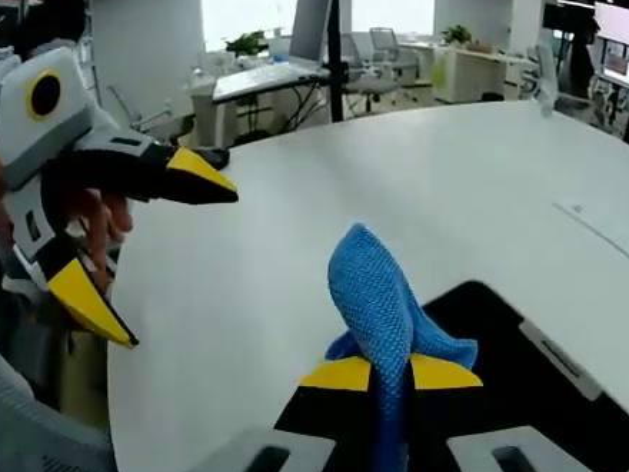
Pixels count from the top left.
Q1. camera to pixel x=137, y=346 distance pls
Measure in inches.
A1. 9.5 in

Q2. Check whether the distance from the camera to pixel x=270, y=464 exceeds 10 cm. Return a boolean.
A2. false

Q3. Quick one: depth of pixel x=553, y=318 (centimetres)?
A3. 19.8 cm

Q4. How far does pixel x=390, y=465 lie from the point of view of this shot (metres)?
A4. 0.082 m

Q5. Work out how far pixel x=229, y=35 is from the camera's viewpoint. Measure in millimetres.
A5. 3513 mm

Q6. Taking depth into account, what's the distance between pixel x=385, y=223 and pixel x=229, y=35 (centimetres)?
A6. 446.4 cm

